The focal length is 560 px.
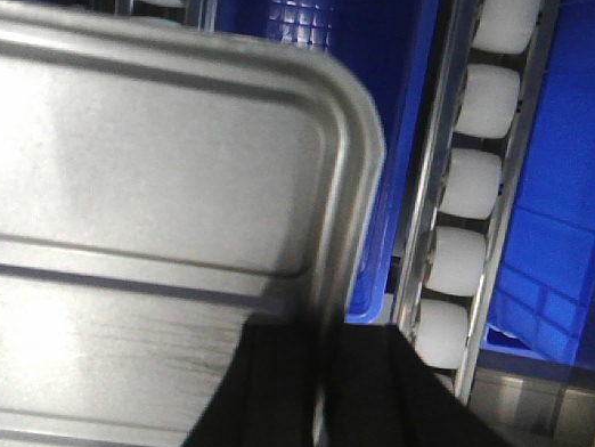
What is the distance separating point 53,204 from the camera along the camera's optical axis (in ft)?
0.400

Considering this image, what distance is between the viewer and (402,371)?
0.311ft

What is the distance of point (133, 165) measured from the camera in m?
0.118

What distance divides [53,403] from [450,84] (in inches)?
7.88

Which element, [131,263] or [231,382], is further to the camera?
[131,263]

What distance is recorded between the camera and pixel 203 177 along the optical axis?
11.8 cm

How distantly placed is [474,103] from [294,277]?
0.167m

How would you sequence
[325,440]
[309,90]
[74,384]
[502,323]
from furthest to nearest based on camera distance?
[502,323] > [74,384] > [309,90] > [325,440]

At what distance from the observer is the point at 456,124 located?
10.12 inches

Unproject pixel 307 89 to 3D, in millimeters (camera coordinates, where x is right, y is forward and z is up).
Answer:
(2, 107, 26)

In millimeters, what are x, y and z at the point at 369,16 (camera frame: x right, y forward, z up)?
(83, 642, 237)

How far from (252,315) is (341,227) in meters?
0.029

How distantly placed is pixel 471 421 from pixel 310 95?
64mm

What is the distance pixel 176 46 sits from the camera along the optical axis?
0.345ft

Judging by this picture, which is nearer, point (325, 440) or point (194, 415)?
point (325, 440)

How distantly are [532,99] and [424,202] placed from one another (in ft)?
0.229

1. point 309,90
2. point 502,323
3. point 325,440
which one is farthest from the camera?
point 502,323

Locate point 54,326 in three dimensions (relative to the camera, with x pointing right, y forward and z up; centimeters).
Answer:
(-5.6, 13.3, -2.4)

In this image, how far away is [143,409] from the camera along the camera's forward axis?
14.3 centimetres

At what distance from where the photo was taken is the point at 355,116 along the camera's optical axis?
107 mm

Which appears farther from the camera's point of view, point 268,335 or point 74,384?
point 74,384

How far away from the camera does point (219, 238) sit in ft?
0.401

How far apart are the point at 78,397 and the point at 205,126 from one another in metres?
0.077
